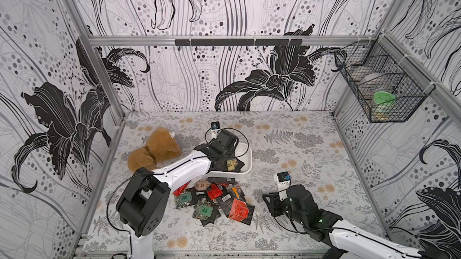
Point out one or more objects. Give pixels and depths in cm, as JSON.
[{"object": "brown teddy bear", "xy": [161, 145], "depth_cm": 96.9}, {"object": "white storage box", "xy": [243, 151], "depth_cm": 107.7}, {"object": "shiny red foil tea bag", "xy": [180, 190], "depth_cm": 93.1}]
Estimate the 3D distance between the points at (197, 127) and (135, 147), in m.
0.325
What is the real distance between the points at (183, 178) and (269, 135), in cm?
67.3
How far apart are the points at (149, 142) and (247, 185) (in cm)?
46.4
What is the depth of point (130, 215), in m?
0.497
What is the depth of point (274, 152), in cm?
107.8
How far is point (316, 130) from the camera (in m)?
1.164
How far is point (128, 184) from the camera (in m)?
0.509
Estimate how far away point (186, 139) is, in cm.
112.7
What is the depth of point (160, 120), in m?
1.212
